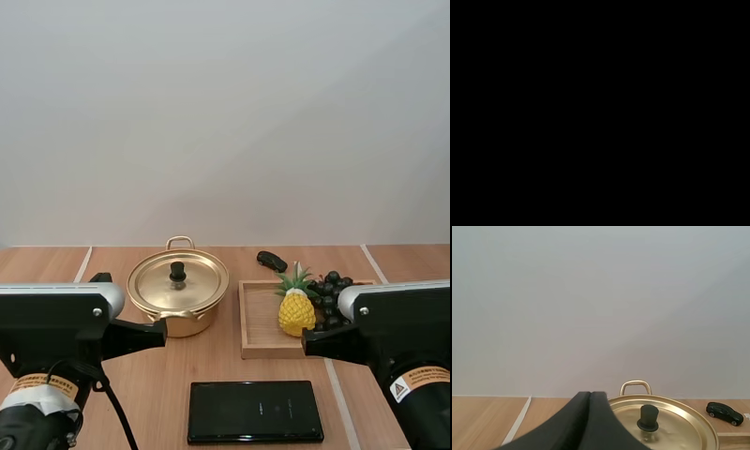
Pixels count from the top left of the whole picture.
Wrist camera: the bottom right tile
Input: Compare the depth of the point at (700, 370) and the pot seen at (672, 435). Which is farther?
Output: the point at (700, 370)
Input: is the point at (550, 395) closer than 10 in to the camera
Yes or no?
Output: no
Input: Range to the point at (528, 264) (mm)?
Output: Roughly 436 mm.
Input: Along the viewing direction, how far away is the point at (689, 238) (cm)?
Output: I'd say 41.8 cm.
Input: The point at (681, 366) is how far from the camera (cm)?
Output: 48.6 cm, roughly.
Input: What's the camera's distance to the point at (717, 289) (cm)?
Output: The depth is 44.0 cm.
